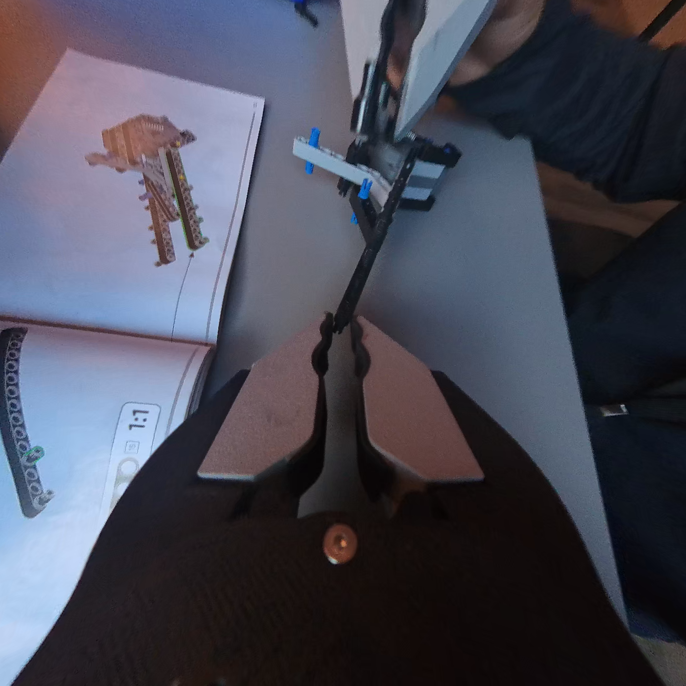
Which has more distance from the camera: pixel (208,213) or pixel (259,443)?
Answer: Pixel (208,213)
How far off is pixel (333,373) from pixel (74,334)?
Answer: 0.120 m
Estimate the camera's range to pixel (497,80).
Answer: 0.232 m
Find the distance between pixel (338,376) and the camera.
Answer: 0.164 m
I want to know how far pixel (555,346) is from the camera.
Answer: 0.209 m
Now find how far pixel (555,346) is from pixel (208,213).
Answer: 0.252 m
How much distance separates the camera from pixel (74,334)?
Answer: 0.125 m
Between pixel (338,376) and pixel (259,443), how far is it?
Answer: 0.095 m
